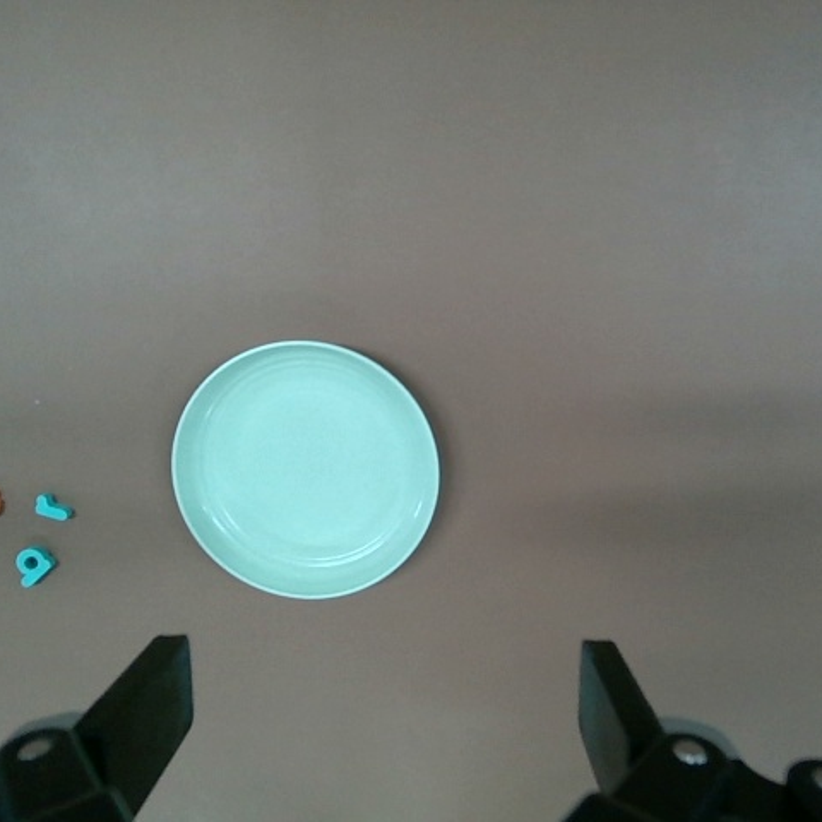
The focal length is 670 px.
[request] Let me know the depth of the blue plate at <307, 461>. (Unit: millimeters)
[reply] 508
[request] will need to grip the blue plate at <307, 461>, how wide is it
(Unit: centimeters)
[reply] 19.7
